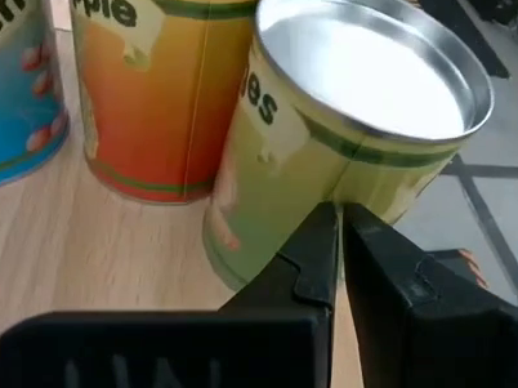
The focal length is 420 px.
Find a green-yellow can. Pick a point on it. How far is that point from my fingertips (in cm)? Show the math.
Where the fingertips would meet: pixel (347, 227), depth ≈ 10.9 cm
Green-yellow can: pixel (342, 117), depth ≈ 9.0 cm
Ahead = object depth - fingertip depth = 9.0 - 10.9 = -1.9 cm
Right of the fingertips ≈ -0.3 cm
Down from the fingertips ≈ -2.7 cm
Distance = √(ahead² + right² + down²) = √((-1.9)² + (-0.3)² + (-2.7)²) = 3.3 cm
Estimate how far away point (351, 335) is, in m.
0.159
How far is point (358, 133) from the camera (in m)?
0.091
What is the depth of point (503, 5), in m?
3.100
